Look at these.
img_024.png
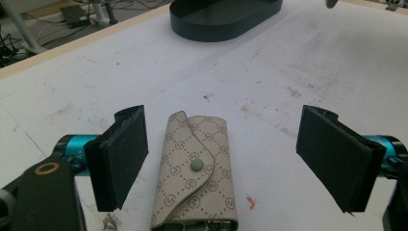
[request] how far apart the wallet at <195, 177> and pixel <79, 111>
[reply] About 176 millimetres.
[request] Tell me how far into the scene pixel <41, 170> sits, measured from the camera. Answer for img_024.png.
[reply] About 63 millimetres.
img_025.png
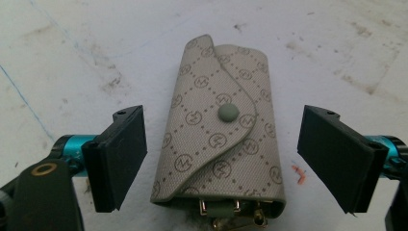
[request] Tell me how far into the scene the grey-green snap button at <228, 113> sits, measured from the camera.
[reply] About 101 millimetres.
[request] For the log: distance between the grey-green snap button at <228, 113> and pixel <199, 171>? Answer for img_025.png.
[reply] About 31 millimetres.
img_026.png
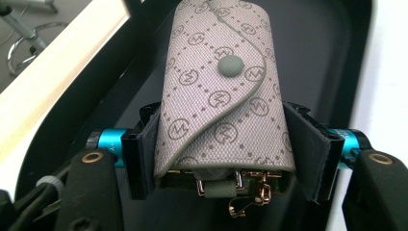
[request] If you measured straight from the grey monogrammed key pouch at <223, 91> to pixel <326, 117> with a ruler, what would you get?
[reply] About 93 millimetres.
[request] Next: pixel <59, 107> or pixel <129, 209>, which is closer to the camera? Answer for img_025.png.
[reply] Pixel <129, 209>.
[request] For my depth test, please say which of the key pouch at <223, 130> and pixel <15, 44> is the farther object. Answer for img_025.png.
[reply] Pixel <15, 44>.
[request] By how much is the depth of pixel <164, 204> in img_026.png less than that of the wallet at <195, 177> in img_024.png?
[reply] 36 millimetres.
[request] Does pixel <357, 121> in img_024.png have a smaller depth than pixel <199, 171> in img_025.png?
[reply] Nope.
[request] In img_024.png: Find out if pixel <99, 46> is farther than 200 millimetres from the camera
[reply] Yep.
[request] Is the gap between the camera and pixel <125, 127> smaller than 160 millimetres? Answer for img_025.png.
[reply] Yep.
